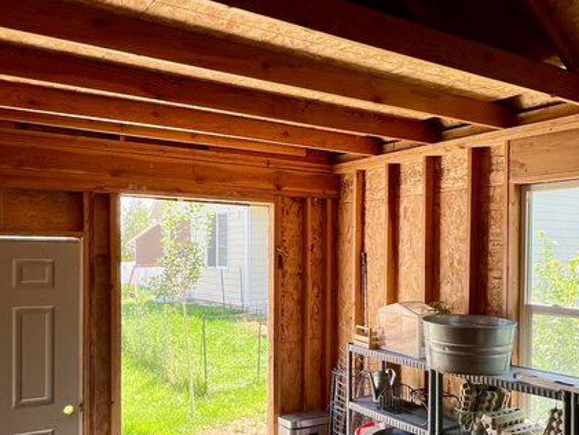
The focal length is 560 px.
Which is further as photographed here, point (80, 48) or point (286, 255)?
point (286, 255)

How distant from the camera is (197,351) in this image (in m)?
7.67

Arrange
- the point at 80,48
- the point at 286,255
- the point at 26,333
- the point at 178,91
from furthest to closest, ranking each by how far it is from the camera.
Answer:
the point at 286,255
the point at 26,333
the point at 178,91
the point at 80,48

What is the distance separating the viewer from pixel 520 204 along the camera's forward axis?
3.42 m

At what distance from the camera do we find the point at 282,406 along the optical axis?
15.6 ft

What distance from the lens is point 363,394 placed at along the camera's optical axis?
176 inches

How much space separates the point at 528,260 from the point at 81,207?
121 inches

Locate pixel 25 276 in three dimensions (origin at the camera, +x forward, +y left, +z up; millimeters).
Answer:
(3914, 1773, -420)

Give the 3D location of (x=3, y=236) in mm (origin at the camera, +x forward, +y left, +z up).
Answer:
(3849, 1872, -147)

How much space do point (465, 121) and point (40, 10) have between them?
2248 millimetres

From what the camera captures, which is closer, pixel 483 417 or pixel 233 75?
pixel 233 75

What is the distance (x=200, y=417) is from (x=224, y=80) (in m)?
4.86

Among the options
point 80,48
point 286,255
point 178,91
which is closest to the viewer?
point 80,48

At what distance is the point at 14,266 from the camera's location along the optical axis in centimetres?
388

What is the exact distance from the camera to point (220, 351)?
7.78 metres

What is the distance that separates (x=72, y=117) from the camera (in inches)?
142

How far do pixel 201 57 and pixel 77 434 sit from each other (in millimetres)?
2944

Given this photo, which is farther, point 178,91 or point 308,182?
point 308,182

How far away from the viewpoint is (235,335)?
809 cm

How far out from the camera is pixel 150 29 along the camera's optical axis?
2242 millimetres

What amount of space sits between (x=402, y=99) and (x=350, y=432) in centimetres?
267

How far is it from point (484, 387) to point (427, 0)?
7.52ft

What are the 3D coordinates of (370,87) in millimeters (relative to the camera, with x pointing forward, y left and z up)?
(2895, -425, 644)
